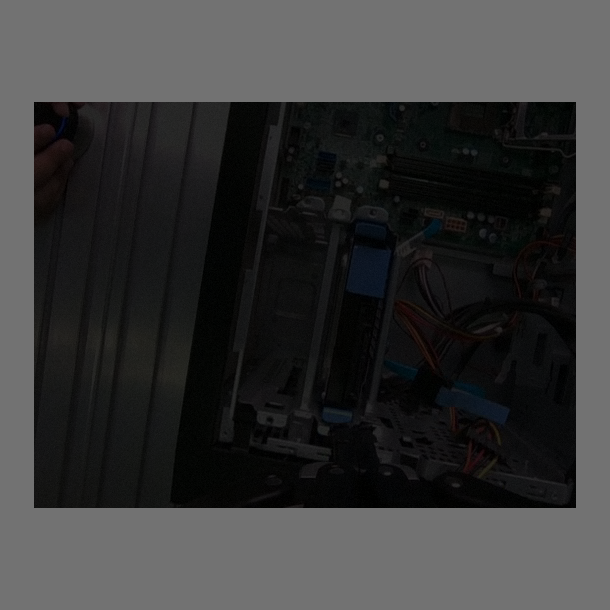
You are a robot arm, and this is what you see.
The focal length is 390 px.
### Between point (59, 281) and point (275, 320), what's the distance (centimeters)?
About 21.5 cm

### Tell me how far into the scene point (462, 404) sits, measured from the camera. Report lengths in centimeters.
About 16.6 cm

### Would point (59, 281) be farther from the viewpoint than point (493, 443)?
Yep

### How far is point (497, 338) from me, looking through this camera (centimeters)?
About 35.4 cm

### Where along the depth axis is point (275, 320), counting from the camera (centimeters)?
About 37.2 cm

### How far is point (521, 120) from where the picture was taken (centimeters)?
About 32.4 cm

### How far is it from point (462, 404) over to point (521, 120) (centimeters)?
About 28.4 cm

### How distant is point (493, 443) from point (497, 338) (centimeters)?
About 17.8 cm

